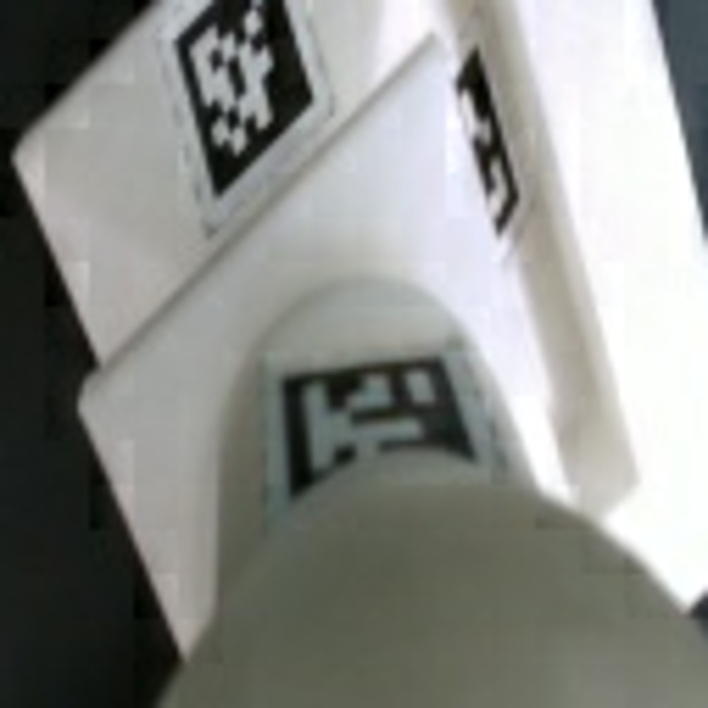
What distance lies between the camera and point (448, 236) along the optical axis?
0.120 metres

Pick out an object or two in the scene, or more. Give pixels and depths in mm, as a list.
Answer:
- tagged base block (303,75): 155 mm
- bulb (443,705): 61 mm

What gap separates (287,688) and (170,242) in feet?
0.329

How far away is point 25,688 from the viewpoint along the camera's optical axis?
0.196 metres

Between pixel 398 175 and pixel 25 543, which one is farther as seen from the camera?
pixel 25 543

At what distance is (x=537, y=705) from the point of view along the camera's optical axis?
0.201ft

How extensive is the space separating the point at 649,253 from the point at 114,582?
0.385 ft

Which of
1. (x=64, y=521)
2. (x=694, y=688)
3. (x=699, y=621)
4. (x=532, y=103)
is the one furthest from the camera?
(x=699, y=621)

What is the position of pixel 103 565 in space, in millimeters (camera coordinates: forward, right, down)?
(192, -55, 26)

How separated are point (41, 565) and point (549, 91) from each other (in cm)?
12.0

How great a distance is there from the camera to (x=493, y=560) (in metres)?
0.068

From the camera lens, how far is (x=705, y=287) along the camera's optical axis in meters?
0.162

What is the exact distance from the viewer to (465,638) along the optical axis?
0.209 ft

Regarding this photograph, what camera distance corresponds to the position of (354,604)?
66 millimetres

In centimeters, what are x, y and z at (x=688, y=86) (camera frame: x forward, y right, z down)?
(18.6, 6.9, -3.1)

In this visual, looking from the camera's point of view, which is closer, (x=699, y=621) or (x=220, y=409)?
(x=220, y=409)

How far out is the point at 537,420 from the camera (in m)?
0.129
